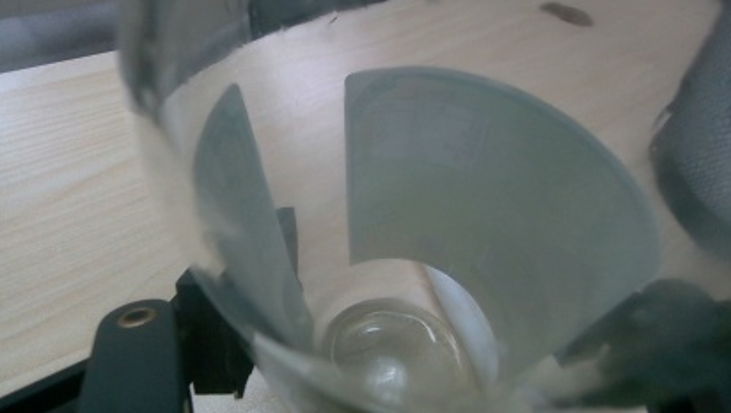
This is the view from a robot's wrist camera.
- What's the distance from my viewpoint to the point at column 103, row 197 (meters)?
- 0.172m
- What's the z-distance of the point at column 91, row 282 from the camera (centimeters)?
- 14.8cm
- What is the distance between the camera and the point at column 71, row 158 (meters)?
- 0.186m
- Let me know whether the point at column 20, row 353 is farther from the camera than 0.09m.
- Yes
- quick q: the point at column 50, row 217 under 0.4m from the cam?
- Yes
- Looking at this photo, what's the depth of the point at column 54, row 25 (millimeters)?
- 1233mm
